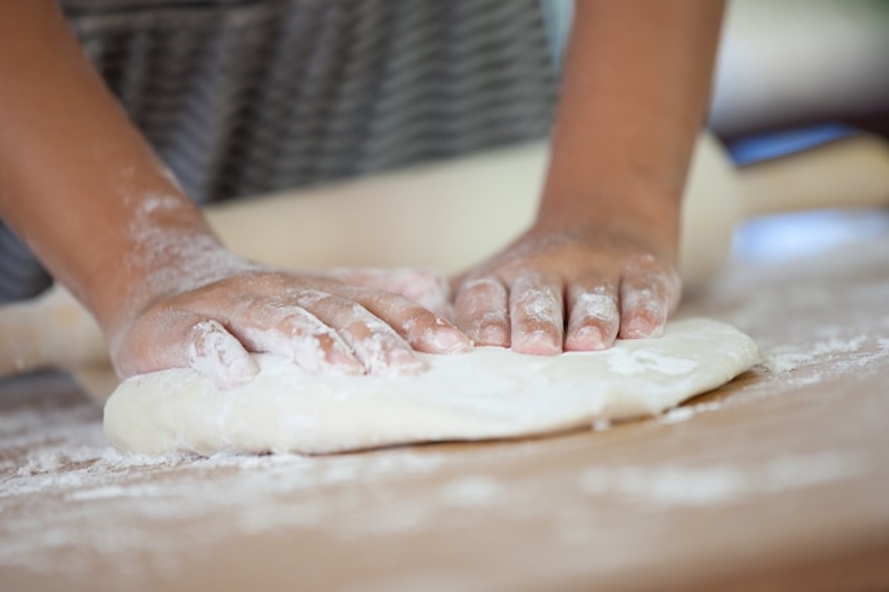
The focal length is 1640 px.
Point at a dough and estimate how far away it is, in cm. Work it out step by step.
Position in the image: (423, 399)
Opposite edges: (105, 428), (753, 359)
Apparent size = sqrt((753 - 105)^2 + (428 - 359)^2) = 652 px
Physical size ≈ 27.0 cm
Depth = focal length * physical size / apparent size = 1640 * 27.0 / 652 = 67.9 cm
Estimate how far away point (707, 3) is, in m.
0.915
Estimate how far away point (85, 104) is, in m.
0.828
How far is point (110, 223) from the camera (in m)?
0.802
